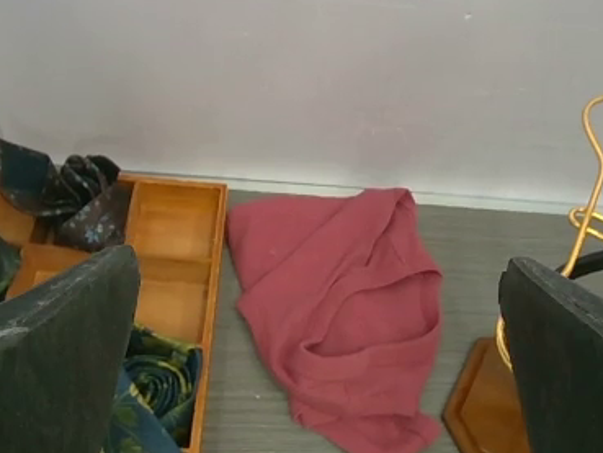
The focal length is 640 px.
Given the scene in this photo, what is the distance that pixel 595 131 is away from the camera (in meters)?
0.661

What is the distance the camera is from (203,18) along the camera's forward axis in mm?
550

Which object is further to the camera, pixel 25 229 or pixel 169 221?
pixel 169 221

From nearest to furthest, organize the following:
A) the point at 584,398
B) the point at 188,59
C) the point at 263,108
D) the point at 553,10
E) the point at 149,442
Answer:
1. the point at 584,398
2. the point at 149,442
3. the point at 553,10
4. the point at 188,59
5. the point at 263,108

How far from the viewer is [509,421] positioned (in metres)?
0.574

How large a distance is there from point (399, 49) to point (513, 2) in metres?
0.107

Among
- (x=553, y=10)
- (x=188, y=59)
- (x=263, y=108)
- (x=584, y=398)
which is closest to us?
(x=584, y=398)

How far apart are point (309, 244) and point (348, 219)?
0.165 feet

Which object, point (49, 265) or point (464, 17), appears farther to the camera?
point (49, 265)

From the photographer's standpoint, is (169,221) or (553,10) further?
(169,221)

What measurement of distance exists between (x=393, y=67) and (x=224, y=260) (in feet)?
0.820

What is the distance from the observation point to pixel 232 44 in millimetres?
573

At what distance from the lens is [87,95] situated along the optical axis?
2.043 feet

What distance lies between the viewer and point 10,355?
0.303ft

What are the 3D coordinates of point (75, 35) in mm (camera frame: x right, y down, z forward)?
(-199, -169, 564)

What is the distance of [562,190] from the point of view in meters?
0.740

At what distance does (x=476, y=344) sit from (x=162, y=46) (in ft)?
1.329

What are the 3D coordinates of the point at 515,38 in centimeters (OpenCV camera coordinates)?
(19.4, -17.0, 56.5)

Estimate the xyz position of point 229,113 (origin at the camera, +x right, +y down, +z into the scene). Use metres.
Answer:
(-0.072, -0.114, 0.643)

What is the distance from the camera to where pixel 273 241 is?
2.089ft

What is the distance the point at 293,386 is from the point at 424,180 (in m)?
0.299

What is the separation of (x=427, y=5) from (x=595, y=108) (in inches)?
8.92

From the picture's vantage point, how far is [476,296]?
0.657 meters
